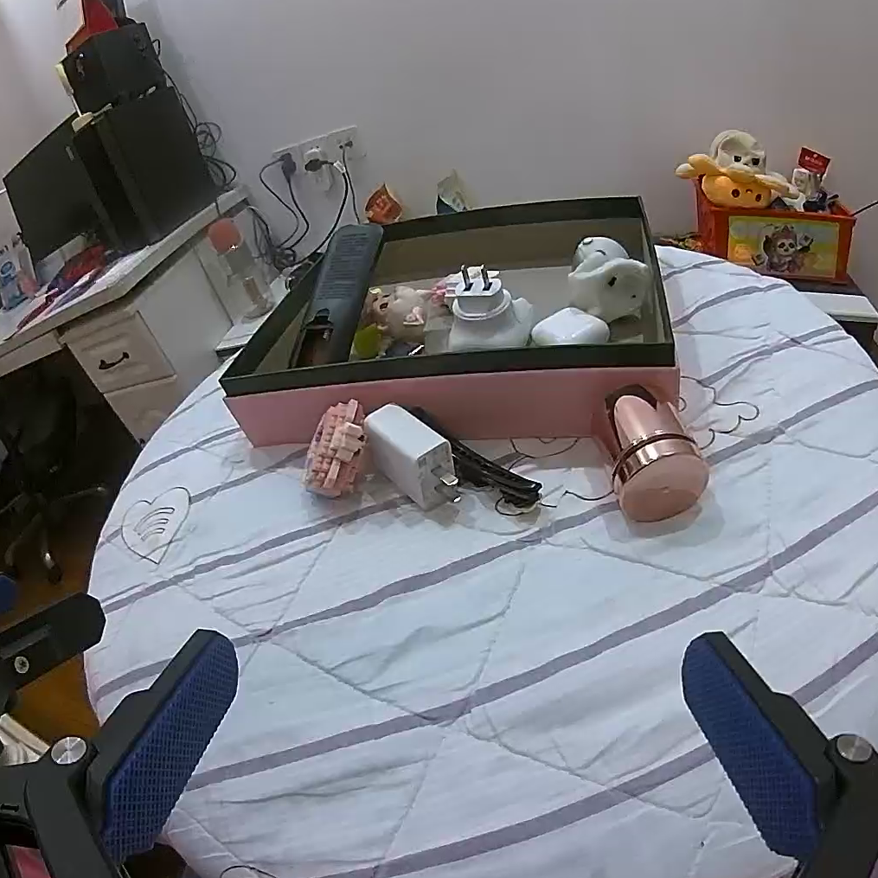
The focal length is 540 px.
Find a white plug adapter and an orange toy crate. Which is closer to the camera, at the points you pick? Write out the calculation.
White plug adapter: pixel (411, 452), depth ≈ 26.1 cm
Orange toy crate: pixel (776, 241), depth ≈ 83.9 cm
Compare the depths: 26.1 < 83.9
Closer: white plug adapter
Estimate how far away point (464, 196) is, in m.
1.135
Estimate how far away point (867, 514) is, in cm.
20.4
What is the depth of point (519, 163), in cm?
106.7
